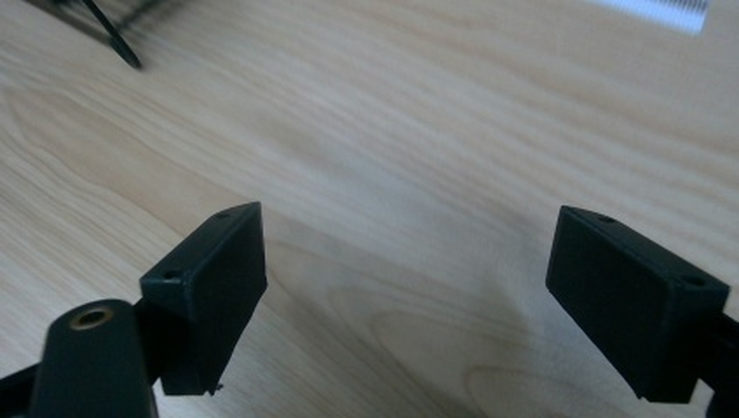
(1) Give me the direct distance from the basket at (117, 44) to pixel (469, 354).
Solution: 17.6 centimetres.
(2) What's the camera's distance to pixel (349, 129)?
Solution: 14.3 centimetres.
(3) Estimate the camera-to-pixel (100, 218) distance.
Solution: 12.9 centimetres.
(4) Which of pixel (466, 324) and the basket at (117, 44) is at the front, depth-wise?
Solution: Pixel (466, 324).
